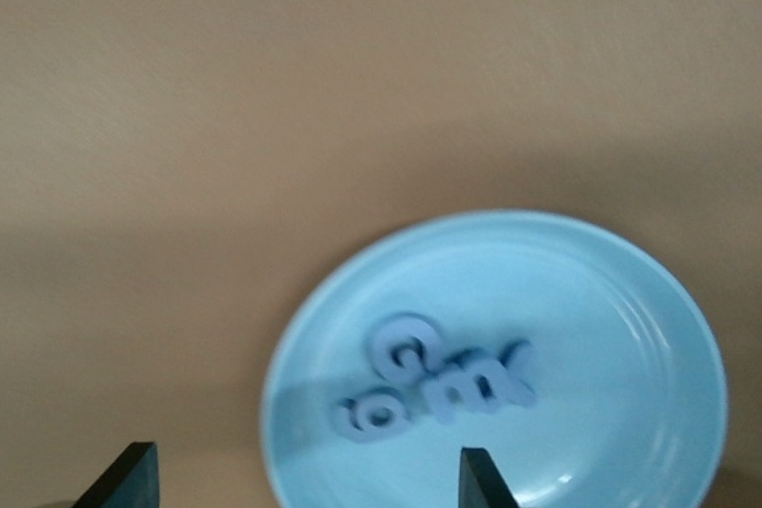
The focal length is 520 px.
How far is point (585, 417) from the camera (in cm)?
24.1
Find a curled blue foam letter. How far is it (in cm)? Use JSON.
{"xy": [407, 345], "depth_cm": 23.1}
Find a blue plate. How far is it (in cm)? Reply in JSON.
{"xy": [616, 447], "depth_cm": 24.2}
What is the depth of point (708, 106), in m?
0.209
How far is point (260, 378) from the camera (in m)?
0.248
